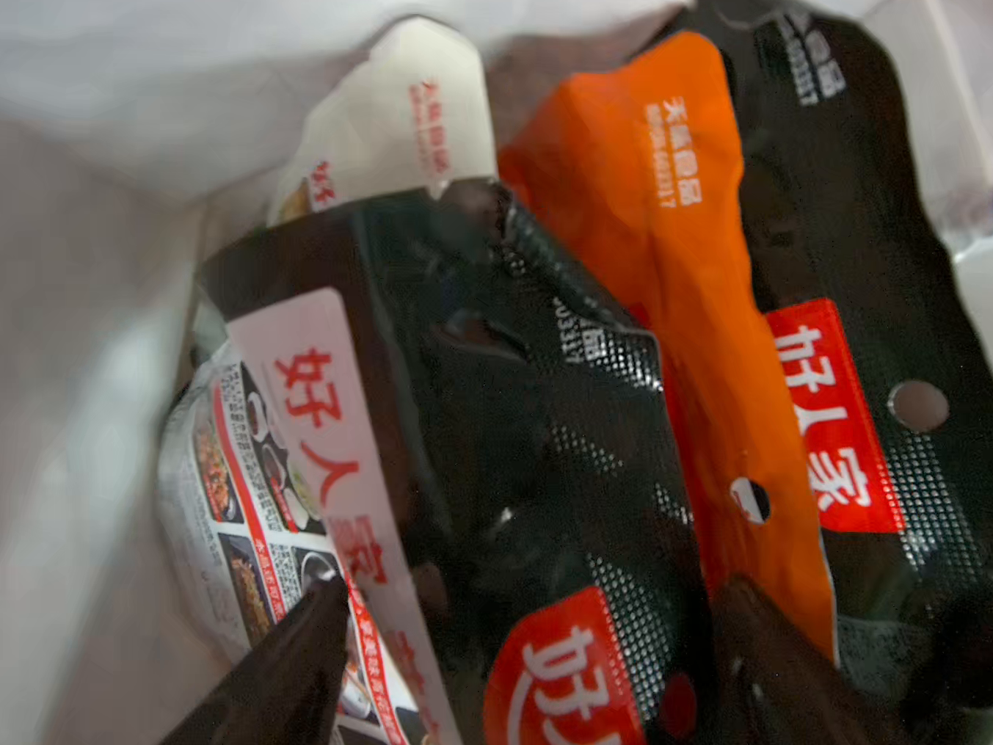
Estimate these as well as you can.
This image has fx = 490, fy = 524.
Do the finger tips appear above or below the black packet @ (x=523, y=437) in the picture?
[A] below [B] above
A
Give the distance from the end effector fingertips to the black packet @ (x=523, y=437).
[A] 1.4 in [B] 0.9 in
A
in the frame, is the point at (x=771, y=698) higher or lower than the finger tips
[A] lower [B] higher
A
